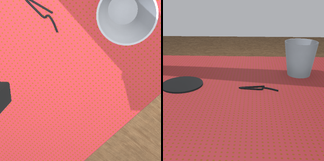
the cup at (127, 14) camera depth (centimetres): 32.7
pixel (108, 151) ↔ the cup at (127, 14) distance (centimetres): 132.7
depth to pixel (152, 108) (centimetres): 126.1
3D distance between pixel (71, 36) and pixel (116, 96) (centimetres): 16.5
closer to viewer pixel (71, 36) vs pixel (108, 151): pixel (71, 36)
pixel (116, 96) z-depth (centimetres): 41.6
